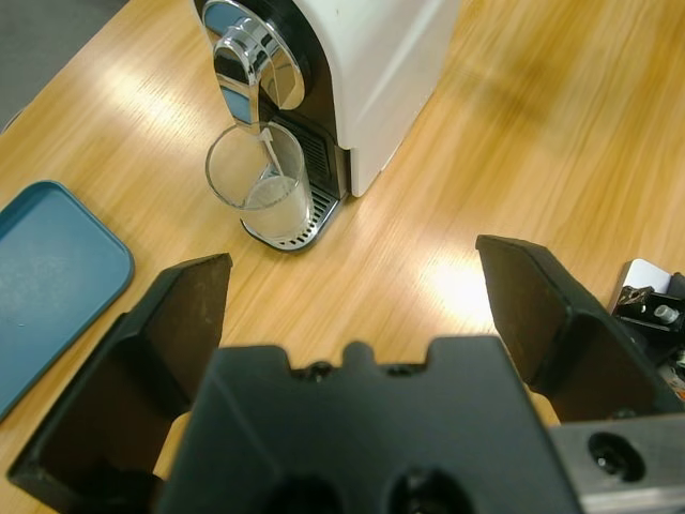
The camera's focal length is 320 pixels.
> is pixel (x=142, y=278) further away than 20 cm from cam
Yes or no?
yes
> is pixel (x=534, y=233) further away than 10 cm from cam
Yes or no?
yes
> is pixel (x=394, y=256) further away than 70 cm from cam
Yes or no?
no
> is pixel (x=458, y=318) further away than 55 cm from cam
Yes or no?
no
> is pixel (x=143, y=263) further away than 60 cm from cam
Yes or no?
no
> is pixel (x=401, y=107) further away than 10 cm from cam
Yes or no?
yes
